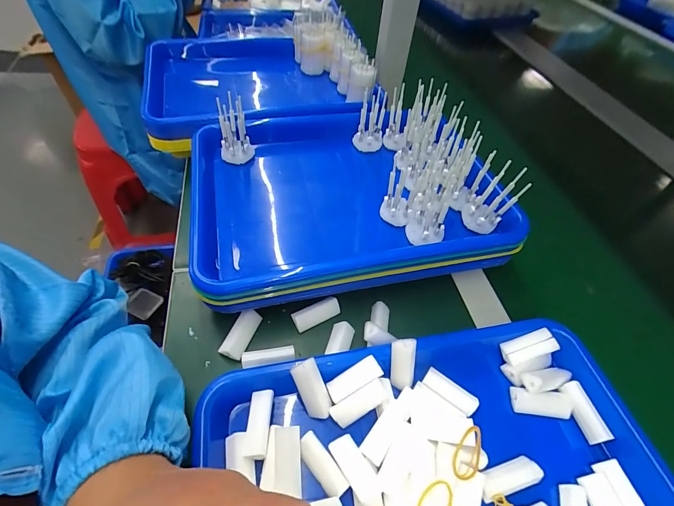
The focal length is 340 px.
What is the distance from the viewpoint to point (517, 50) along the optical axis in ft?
3.422

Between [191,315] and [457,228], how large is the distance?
29.4cm

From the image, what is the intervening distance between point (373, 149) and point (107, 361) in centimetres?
36.6

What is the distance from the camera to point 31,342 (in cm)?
23.3

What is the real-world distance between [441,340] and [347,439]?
4.53 inches

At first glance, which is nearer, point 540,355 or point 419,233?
point 540,355

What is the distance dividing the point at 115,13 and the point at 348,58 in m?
0.480

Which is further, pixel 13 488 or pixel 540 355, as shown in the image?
pixel 540 355

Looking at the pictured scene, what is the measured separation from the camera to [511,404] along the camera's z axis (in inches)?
11.41

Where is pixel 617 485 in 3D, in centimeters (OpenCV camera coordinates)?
(20.4, 16.9, 24.8)

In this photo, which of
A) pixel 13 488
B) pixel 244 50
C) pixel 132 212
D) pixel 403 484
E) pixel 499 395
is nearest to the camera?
pixel 13 488

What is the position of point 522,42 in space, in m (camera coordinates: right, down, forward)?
(0.556, -0.631, 1.023)

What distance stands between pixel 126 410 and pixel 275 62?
585 mm

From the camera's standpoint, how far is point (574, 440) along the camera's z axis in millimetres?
280

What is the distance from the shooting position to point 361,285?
1.065 ft

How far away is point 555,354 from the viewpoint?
0.308 metres

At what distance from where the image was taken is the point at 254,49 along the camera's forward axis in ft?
1.919

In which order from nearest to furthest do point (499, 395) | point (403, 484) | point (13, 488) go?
1. point (13, 488)
2. point (403, 484)
3. point (499, 395)

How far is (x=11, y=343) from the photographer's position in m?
0.224

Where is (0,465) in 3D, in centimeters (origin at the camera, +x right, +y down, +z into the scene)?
(-15.4, 9.7, 15.6)

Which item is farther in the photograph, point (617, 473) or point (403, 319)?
point (403, 319)

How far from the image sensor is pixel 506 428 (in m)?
0.289

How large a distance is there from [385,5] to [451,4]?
0.586 metres
